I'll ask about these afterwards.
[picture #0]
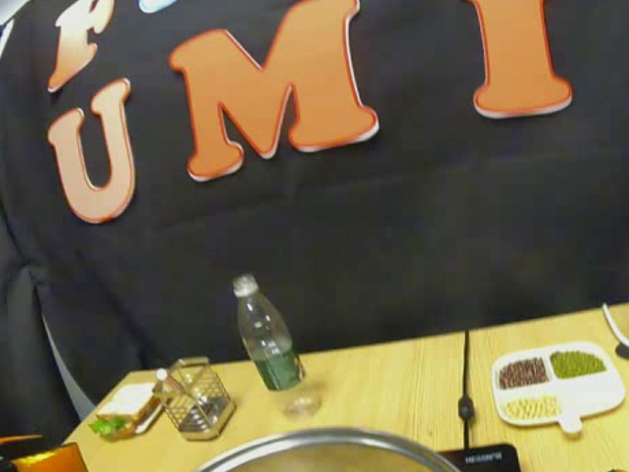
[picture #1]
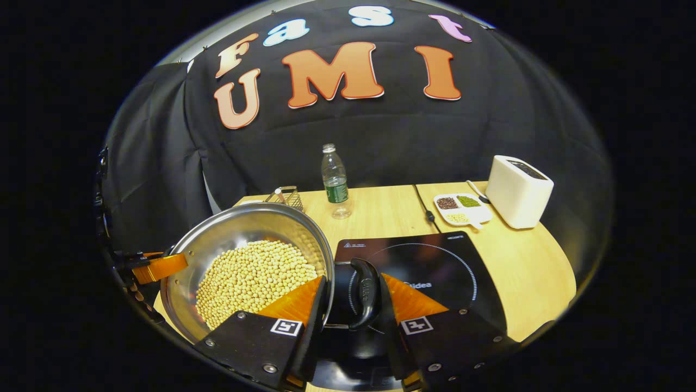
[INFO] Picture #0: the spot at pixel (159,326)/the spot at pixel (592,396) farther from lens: the spot at pixel (159,326)
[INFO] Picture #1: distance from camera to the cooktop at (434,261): 25.7 cm
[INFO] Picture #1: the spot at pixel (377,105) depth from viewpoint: 55.2 cm
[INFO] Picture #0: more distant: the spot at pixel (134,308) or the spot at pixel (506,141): the spot at pixel (134,308)
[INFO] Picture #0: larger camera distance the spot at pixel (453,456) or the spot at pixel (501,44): the spot at pixel (501,44)
